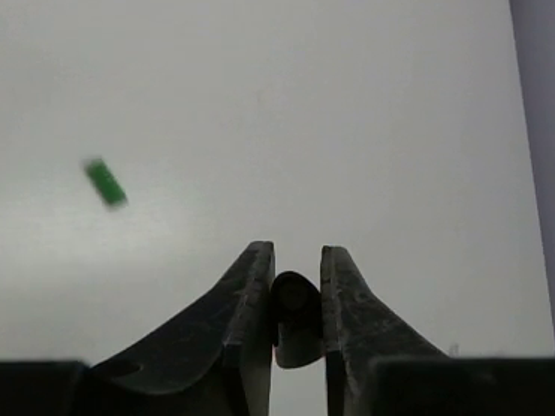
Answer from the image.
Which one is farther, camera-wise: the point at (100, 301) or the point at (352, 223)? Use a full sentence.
In terms of distance to the camera, between the point at (100, 301) and the point at (352, 223) the larger belongs to the point at (352, 223).
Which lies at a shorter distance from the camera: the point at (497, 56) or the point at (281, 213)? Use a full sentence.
Weighing the point at (497, 56) against the point at (281, 213) for camera distance, the nearer is the point at (281, 213).
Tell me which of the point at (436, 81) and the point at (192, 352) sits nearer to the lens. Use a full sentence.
Comparing how far the point at (436, 81) and the point at (192, 352) are from the camera, the nearer is the point at (192, 352).
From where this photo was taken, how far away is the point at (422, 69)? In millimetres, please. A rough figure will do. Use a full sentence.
The range from the camera to the point at (422, 69) is 613 millimetres.
